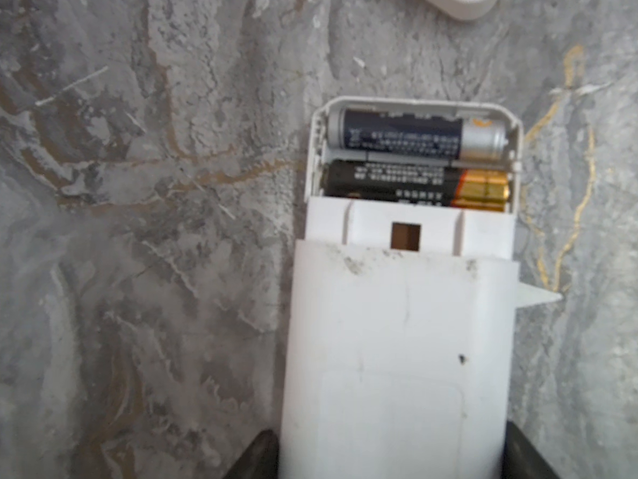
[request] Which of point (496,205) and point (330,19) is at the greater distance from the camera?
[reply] point (330,19)
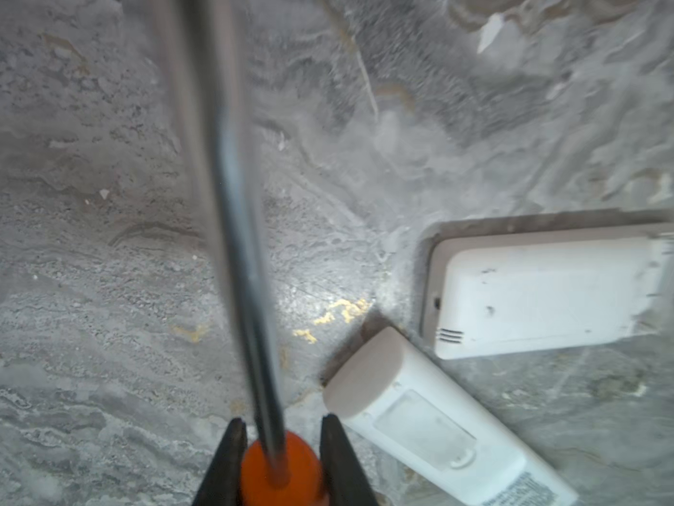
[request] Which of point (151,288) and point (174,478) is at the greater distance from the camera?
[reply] point (174,478)
